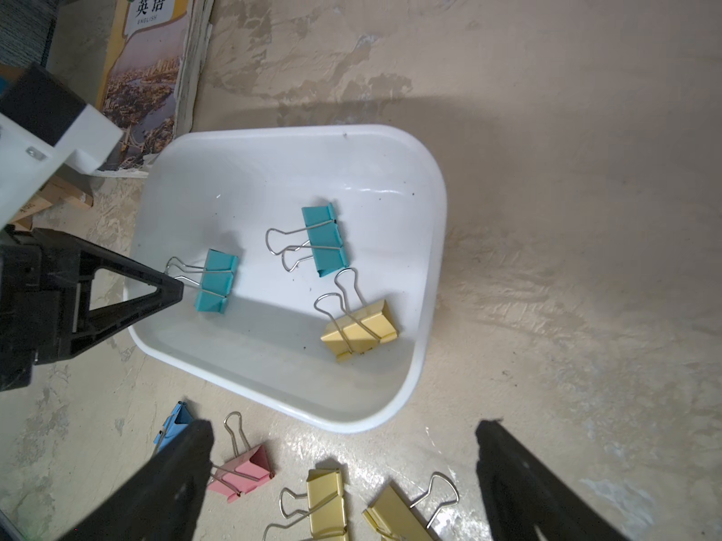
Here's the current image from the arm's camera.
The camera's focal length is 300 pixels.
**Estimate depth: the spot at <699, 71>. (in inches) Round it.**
7 inches

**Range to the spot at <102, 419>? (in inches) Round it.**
13 inches

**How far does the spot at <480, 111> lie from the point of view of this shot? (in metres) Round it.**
0.22 metres

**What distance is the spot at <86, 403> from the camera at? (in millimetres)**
347 millimetres

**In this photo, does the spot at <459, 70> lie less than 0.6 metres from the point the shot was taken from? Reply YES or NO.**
YES

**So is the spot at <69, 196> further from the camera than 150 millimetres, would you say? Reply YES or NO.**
YES

